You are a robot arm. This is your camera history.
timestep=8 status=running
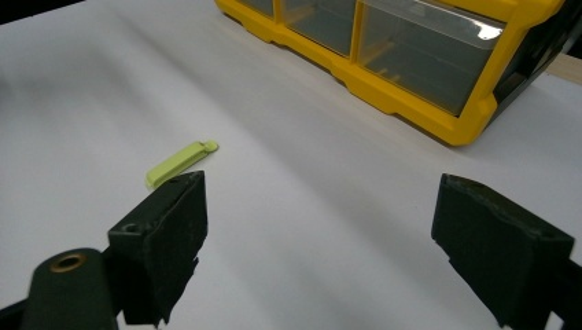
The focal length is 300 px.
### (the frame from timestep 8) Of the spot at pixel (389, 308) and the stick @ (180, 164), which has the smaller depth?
It's the spot at pixel (389, 308).

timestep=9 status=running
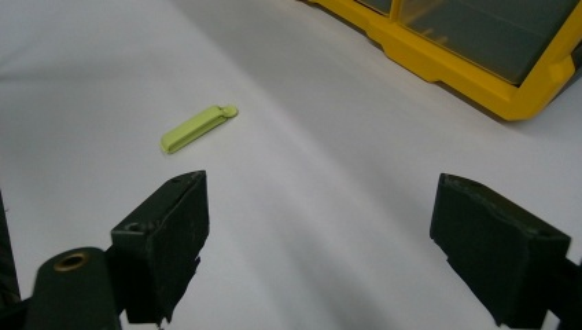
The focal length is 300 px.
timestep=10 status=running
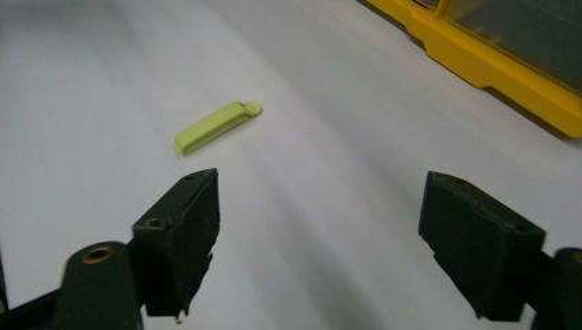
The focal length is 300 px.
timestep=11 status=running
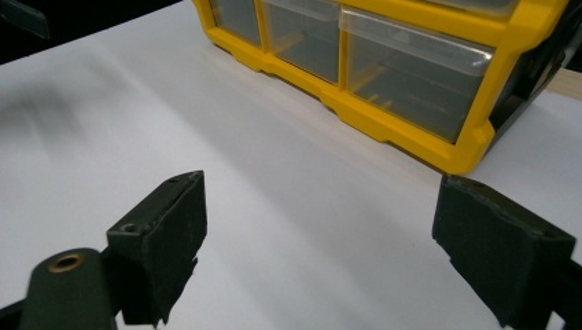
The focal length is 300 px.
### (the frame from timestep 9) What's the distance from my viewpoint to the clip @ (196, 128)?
Depth: 23.7 cm.

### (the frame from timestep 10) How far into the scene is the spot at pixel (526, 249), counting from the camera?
The camera is 6.6 cm from the spot at pixel (526, 249).

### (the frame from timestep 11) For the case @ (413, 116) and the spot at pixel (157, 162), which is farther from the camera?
Probably the spot at pixel (157, 162).

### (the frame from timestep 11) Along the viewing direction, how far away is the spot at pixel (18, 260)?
22.9 cm from the camera.

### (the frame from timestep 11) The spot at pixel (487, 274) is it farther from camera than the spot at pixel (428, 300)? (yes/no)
no

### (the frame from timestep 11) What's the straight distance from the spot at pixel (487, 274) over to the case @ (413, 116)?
About 19.1 cm.

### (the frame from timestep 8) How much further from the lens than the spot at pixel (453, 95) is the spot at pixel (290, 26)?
By about 11.3 cm.

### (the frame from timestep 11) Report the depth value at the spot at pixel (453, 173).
Approximately 23.0 cm.

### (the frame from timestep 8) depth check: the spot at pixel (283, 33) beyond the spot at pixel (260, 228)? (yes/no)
yes

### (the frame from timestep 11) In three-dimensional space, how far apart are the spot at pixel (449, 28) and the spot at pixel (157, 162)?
Estimated: 26.2 cm.

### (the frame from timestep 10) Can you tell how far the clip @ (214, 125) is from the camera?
The depth is 20.9 cm.

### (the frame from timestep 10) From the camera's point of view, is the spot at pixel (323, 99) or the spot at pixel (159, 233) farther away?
The spot at pixel (323, 99), I'd say.

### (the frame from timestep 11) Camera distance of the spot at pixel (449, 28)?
Close to 18.0 cm.

